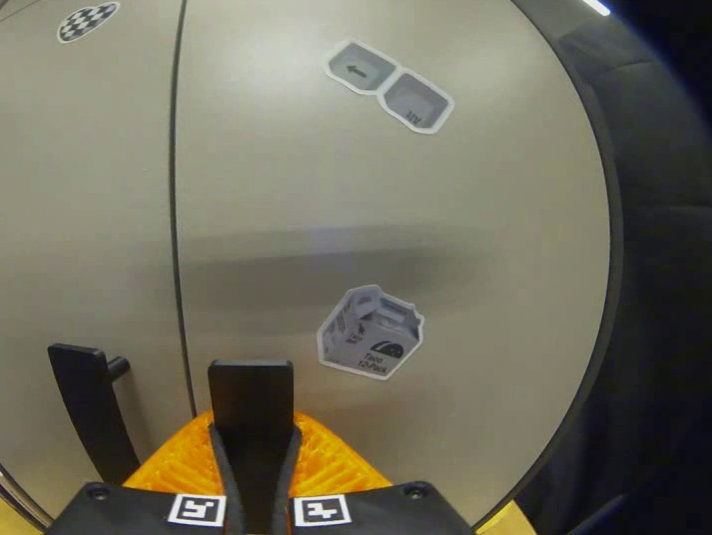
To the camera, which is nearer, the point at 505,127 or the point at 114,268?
the point at 114,268

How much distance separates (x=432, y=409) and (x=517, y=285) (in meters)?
0.08

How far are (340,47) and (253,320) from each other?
0.16 m

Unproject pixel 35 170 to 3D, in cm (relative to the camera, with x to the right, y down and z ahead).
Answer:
(-17.3, -6.7, 10.3)

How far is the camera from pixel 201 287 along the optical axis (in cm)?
12.8

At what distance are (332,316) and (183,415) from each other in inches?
3.84

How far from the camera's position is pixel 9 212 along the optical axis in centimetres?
10.2

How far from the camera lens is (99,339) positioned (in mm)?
122

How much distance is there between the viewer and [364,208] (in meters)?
0.14

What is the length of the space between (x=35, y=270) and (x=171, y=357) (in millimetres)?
103

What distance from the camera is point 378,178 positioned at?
0.441 feet

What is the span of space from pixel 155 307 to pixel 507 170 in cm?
18.9

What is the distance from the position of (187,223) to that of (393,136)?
10.3 centimetres

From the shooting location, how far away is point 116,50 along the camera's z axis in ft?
0.34

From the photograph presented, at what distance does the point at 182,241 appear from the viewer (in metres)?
0.12

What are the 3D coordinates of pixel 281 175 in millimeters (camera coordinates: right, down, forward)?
(-30, -44, 128)

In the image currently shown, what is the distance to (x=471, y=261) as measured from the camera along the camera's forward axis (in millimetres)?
146

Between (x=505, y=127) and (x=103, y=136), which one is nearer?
(x=103, y=136)

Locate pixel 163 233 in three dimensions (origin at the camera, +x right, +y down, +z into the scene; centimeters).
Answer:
(-8.5, -1.8, 12.3)

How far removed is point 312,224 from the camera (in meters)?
0.13

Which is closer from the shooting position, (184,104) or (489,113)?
(184,104)
